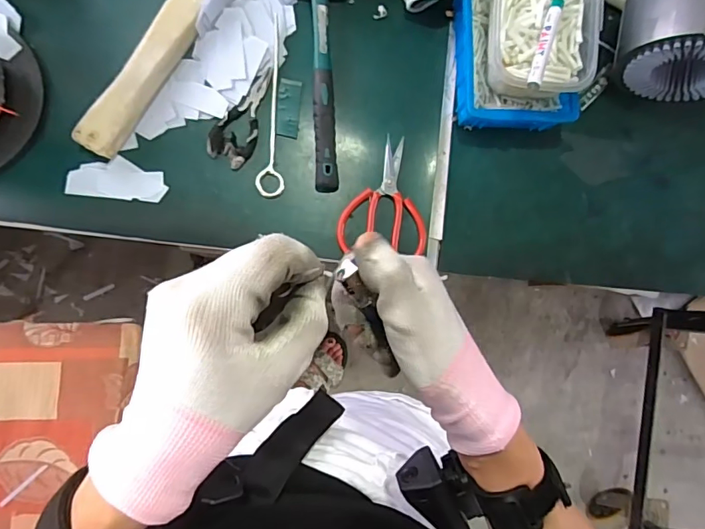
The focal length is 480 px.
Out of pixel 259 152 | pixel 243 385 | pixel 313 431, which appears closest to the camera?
pixel 243 385

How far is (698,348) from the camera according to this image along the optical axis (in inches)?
55.23

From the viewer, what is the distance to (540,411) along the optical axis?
132.7 centimetres

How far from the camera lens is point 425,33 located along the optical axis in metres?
0.606

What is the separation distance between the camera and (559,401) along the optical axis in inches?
52.30

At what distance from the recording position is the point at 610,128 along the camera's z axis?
1.997 ft

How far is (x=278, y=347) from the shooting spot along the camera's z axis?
225mm

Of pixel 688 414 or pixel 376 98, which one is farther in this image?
pixel 688 414

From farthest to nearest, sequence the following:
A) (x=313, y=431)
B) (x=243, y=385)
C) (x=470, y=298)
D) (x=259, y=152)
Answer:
(x=470, y=298) → (x=259, y=152) → (x=313, y=431) → (x=243, y=385)

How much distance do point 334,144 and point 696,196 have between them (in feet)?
1.663

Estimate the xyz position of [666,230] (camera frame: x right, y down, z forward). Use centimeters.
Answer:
(42.9, -4.6, 61.8)

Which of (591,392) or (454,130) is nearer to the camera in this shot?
(454,130)

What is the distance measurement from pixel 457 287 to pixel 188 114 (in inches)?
36.59

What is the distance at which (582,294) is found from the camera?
4.470ft

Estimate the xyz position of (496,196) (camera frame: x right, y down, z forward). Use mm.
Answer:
(188, -89, 608)

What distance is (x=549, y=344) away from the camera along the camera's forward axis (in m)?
1.348

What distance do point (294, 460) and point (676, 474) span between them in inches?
59.12

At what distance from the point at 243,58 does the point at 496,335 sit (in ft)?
3.435

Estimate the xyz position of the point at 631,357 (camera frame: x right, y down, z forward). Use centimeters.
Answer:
(79.3, 26.3, 129.4)

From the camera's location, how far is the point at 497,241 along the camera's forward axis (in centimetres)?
60.3

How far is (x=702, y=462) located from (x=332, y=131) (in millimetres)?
1507

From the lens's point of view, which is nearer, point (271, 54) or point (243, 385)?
point (243, 385)

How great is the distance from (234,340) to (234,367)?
0.013 metres
